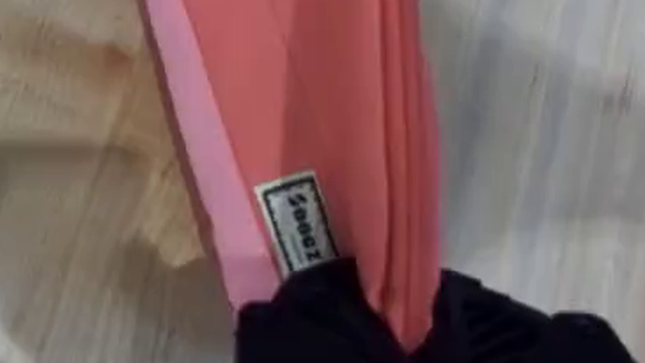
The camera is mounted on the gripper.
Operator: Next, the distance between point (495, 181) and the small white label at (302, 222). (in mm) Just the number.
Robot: 153
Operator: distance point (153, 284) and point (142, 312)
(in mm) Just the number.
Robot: 11
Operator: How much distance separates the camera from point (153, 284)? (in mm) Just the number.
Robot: 221
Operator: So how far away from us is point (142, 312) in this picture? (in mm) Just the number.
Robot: 217
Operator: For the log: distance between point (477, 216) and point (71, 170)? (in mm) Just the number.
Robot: 182
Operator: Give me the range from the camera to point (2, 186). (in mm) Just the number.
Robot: 197
